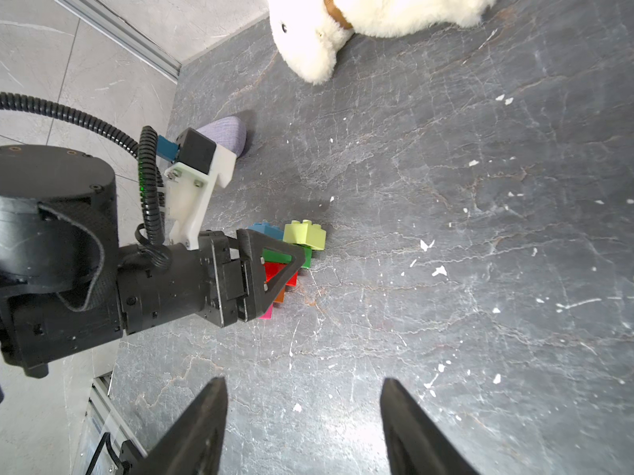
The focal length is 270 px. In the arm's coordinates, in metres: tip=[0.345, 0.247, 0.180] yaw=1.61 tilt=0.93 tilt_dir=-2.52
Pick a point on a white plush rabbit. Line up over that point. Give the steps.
White plush rabbit: at (314, 27)
Where the gripper would land: (423, 349)
Error right in the image ≈ -0.062 m
Error up in the image ≈ 0.301 m
Image right, in the arm's axes = (cos(yaw), sin(yaw)) = (cos(1.61), sin(1.61)) = (-0.039, 0.999)
Image up, in the arm's axes = (-sin(yaw), cos(yaw)) = (-0.999, -0.039)
Move = error right × image right + error up × image up = -0.062 × (-0.039, 0.999) + 0.301 × (-0.999, -0.039) = (-0.298, -0.074) m
Target = tip + move = (0.345, 0.247) + (-0.298, -0.074) = (0.047, 0.173) m
Distance to move = √((-0.298)² + (-0.074)²) = 0.307 m
Lined up before the move (within 0.02 m)? 0.307 ≥ 0.02, so no
